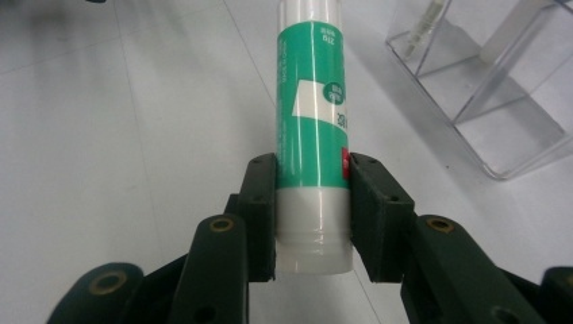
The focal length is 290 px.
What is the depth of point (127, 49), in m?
0.23
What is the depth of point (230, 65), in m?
0.22
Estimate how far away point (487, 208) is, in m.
0.16
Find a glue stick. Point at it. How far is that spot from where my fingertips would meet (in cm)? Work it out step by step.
Where the fingertips would meet: at (308, 184), depth ~ 11.2 cm
Glue stick: at (312, 192), depth ~ 7.9 cm
Forward = object depth - fingertip depth = 7.9 - 11.2 = -3.3 cm
Right of the fingertips ~ -0.2 cm
Down from the fingertips ~ 0.0 cm
Distance = sqrt(forward**2 + right**2 + down**2) = sqrt((-3.3)**2 + (-0.2)**2 + 0.0**2) = 3.3 cm
